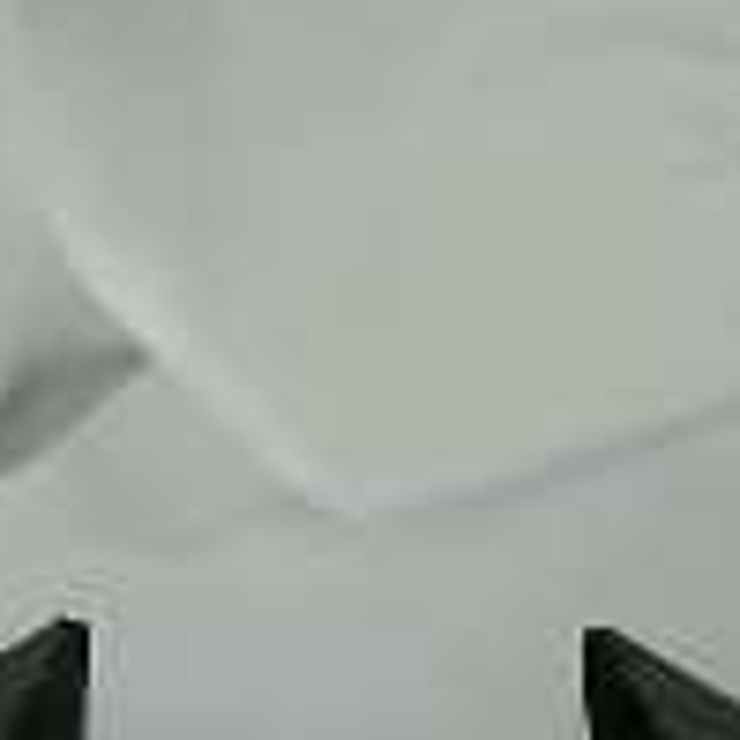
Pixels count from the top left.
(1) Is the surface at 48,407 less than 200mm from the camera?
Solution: no
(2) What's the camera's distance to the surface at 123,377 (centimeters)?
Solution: 23.9cm
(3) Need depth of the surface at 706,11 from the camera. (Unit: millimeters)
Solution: 246mm
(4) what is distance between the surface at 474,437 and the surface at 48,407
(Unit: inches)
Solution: 2.6in
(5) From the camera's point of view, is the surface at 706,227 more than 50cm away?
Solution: no
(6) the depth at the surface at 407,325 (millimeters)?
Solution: 253mm
